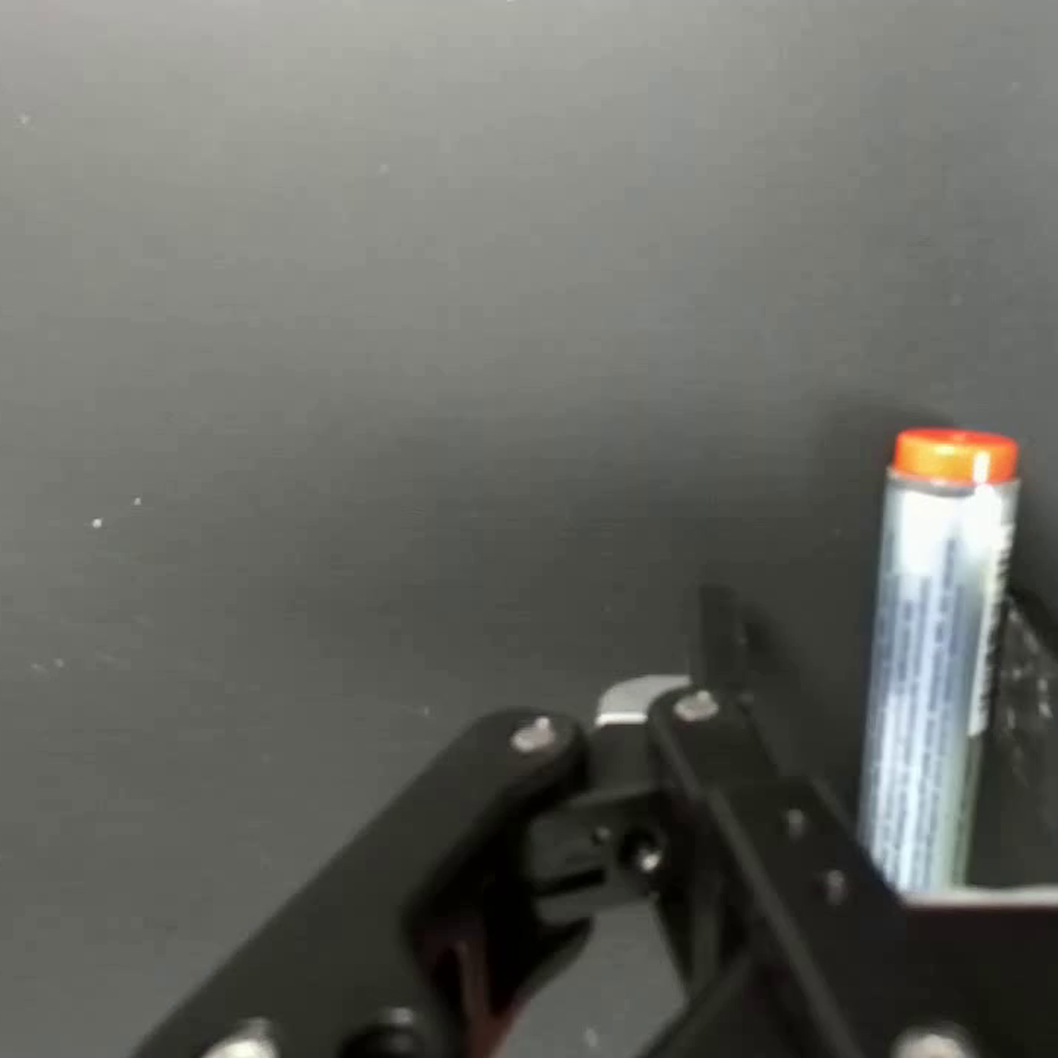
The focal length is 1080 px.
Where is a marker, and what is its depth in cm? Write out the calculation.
Location: (948, 516)
Edges: (873, 655), (992, 666)
Span in pixels = √((992 − 873)² + (666 − 655)²) = 120 px
Actual span ≈ 1.8 cm
Distance from the camera = focal length × actual span ÷ span in pixels = 1080 × 1.8 ÷ 120 = 16.2 cm
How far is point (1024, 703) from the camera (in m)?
0.153
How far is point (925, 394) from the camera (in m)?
0.170
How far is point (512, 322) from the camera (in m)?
0.168
